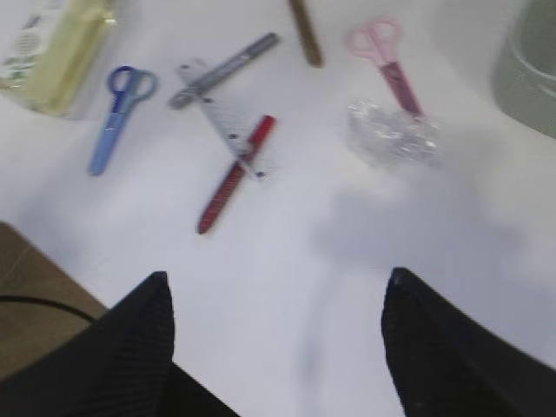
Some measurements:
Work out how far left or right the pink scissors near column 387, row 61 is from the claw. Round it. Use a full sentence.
The lateral shift required before the jaws line up with the pink scissors near column 387, row 61 is 12 centimetres right.
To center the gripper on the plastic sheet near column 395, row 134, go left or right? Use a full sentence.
Relative to the gripper, the plastic sheet near column 395, row 134 is on the right.
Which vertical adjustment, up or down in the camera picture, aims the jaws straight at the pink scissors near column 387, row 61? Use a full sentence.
To aim directly at the pink scissors near column 387, row 61, the end effector must shift, in its own camera frame, up.
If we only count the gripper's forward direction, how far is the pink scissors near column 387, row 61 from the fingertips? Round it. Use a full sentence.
Along where the gripper points, the separation between its tips and the pink scissors near column 387, row 61 is 34 centimetres.
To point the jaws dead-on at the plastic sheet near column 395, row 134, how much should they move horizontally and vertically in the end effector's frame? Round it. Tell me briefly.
Move the gripper 12 centimetres right and 4 centimetres down.
